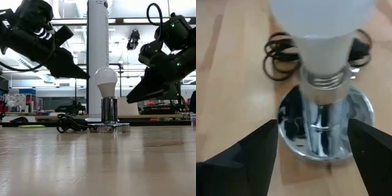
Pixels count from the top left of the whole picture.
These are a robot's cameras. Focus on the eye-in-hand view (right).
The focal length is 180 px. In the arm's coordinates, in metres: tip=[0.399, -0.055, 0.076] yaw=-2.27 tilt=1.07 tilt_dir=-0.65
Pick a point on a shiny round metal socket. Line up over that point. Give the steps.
Shiny round metal socket: pixel (319, 125)
Where the gripper would land: (321, 169)
Gap right in the picture ~ 0.001 m
Gap up in the picture ~ 0.031 m
Picture right, in the arm's axes = (cos(yaw), sin(yaw)) = (cos(-2.27), sin(-2.27)) = (-0.644, -0.765)
Picture up, in the arm's axes = (-sin(yaw), cos(yaw)) = (0.765, -0.644)
Move = gap right * picture right + gap up * picture up = 0.001 * (-0.644, -0.765) + 0.031 * (0.765, -0.644) = (0.023, -0.021) m
Goal = tip + move = (0.399, -0.055) + (0.023, -0.021) = (0.422, -0.076) m
Distance to move = sqrt(0.023**2 + (-0.021)**2) = 0.031 m
Lined up already (within 0.02 m)? 0.031 >= 0.02, so no
